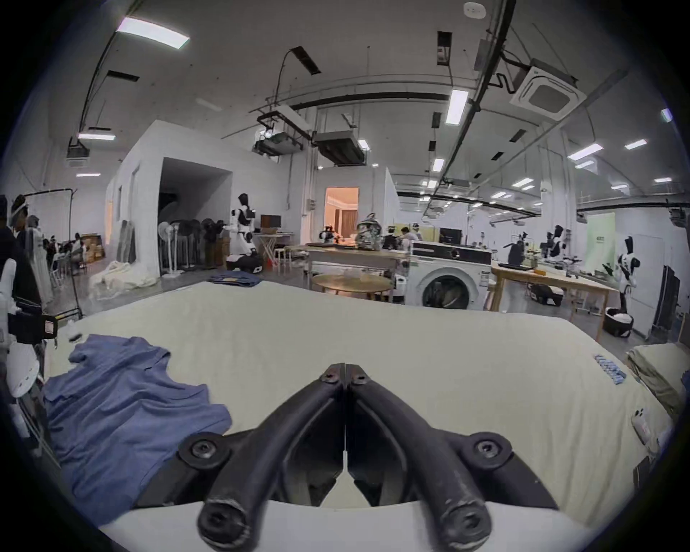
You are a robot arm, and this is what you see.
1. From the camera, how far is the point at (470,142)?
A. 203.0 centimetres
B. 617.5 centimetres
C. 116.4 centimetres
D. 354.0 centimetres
B
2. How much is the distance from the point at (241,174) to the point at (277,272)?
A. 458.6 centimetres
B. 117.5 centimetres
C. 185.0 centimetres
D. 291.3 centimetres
D
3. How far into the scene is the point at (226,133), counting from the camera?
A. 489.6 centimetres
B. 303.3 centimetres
A
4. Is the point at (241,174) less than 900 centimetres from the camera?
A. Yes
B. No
A
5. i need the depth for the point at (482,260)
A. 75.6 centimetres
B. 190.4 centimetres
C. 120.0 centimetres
C
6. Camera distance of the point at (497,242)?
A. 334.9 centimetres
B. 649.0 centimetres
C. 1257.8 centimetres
B
